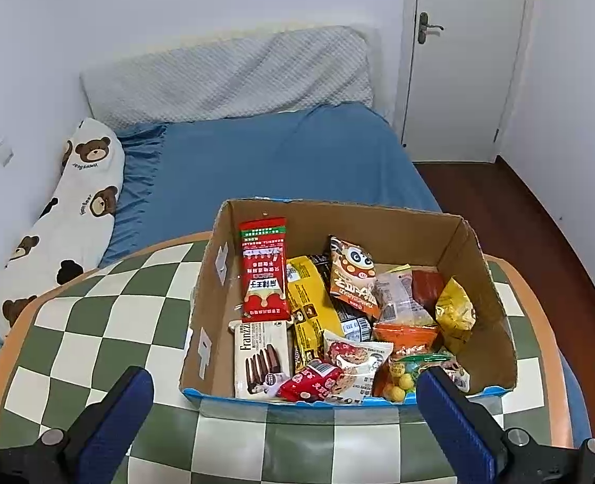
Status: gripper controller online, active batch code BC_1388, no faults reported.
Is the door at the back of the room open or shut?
The door is shut.
Estimate the true distance between the grey headboard cushion at (228, 74) and the bear-print pillow at (70, 228).
about 100.4 centimeters
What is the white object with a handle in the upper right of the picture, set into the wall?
Door
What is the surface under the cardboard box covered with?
It is covered with a green and white checkered pattern.
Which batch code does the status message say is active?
BC_1388
